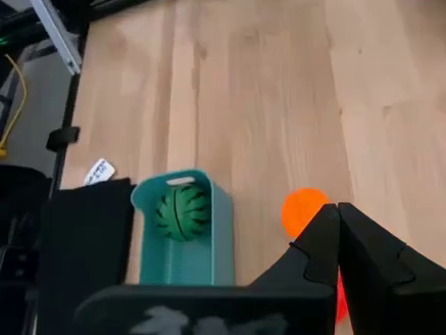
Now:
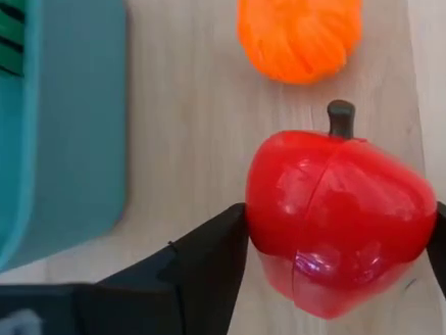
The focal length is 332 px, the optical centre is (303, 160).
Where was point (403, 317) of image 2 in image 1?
out of view
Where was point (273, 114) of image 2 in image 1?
hidden
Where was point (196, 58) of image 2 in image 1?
[263, 225]
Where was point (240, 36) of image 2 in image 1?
[283, 224]
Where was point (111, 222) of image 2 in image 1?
hidden
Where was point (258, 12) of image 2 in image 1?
[290, 217]
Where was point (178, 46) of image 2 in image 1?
[255, 219]
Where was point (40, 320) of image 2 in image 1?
on the gripper
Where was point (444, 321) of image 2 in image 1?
out of view
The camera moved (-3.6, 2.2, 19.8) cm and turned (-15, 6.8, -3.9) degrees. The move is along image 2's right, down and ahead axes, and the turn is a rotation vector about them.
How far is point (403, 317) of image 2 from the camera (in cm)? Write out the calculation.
In image 1: out of view, so can't triangulate
Estimated depth: about 13.5 cm
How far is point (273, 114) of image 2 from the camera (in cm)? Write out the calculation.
In image 1: hidden, so can't triangulate
Estimated depth: about 15.4 cm
